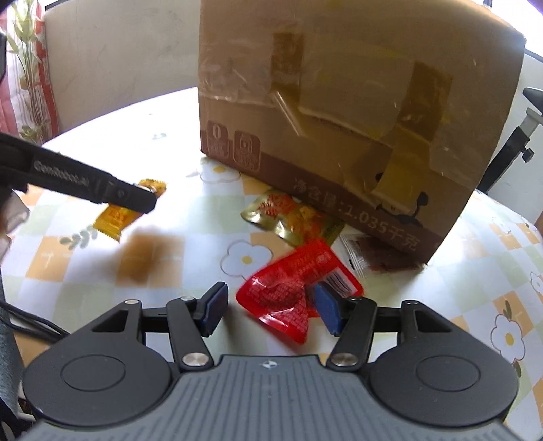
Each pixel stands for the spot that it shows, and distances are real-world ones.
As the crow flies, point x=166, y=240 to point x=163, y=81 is 109.8 centimeters.
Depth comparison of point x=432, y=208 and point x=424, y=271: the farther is point x=424, y=271.
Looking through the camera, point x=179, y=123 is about 39.9 centimeters away.
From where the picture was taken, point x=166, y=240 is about 20.2 centimeters away.
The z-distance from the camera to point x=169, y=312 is 8.3 centimeters.
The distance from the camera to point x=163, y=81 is 96.5 centimeters.
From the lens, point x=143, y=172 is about 27.6 centimeters away.
